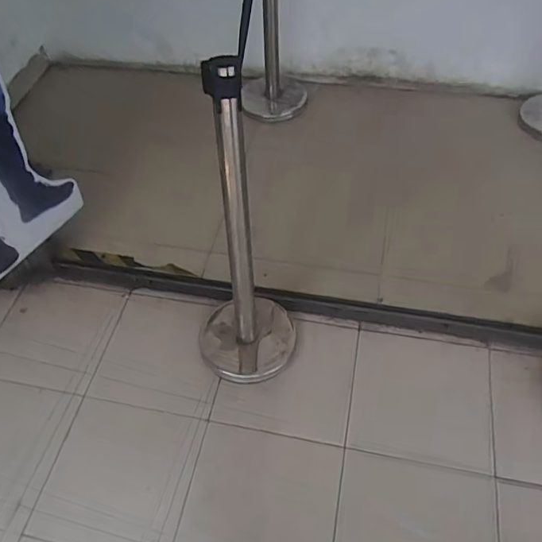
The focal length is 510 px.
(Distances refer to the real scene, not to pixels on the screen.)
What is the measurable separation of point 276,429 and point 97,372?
57.1cm

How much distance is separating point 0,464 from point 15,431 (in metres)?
0.10

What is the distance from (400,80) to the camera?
95.57 inches

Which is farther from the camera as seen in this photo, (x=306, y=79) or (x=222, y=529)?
(x=306, y=79)

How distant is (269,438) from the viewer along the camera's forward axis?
1469mm

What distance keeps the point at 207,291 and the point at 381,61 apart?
4.423 ft

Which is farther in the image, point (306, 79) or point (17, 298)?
point (306, 79)

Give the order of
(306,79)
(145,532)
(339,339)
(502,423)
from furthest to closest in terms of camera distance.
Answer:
(306,79) → (339,339) → (502,423) → (145,532)

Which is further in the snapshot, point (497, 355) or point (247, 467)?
point (497, 355)

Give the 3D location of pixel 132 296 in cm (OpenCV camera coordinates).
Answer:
(-47.4, 8.6, 174.3)

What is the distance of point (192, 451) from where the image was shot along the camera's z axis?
144.2cm

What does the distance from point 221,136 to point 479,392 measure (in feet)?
3.46

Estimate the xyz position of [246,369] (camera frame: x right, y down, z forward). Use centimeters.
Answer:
(-7.4, 30.2, 156.1)

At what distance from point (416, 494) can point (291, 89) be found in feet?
5.64

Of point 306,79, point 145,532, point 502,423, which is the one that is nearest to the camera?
point 145,532

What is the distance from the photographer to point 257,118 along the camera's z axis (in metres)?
2.42

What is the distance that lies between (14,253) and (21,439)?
560mm

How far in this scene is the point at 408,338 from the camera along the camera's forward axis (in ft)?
5.46

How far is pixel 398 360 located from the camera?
5.303 ft

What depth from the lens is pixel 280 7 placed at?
2078 millimetres

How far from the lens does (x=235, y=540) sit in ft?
4.29

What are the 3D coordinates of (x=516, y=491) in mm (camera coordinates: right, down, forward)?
(651, 584, 1368)

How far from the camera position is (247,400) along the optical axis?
152.3cm
